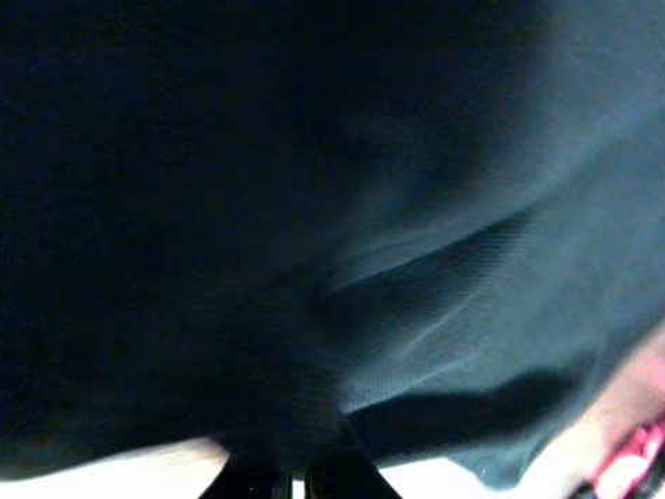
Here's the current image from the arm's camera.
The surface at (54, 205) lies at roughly 62 millimeters from the camera.
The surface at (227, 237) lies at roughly 76 millimeters from the camera.
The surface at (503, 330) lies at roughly 139 millimeters from the camera.
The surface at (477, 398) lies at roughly 153 millimeters from the camera.
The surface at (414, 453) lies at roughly 139 millimeters from the camera.
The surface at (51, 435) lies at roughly 75 millimeters from the camera.
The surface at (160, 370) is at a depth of 79 millimeters.
